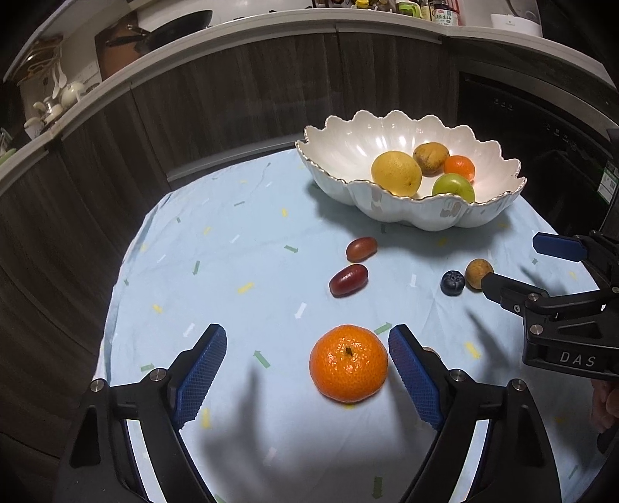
- How far is the spot at (302, 102) from me, looking through this camera in centimetres? Say it as you would aloud.
- fifty-six centimetres
- Give me the depth of the spot at (355, 177). [centimetres] Say it as you would aloud.
- thirty centimetres
- Distance of the spot at (302, 102) relative to the spot at (423, 146) in centimetres? Say it as you would aloud.
- forty-four centimetres
- Identify whichever of the spot at (459, 266) and the spot at (423, 146) lies farther from the camera.
- the spot at (423, 146)
- What's the z-distance of the spot at (324, 362) from the camera in centimetres? Say it as you would aloud.
- twelve centimetres
- Range to the spot at (319, 141) in centimetres? Say it as you would aloud.
- twenty-nine centimetres
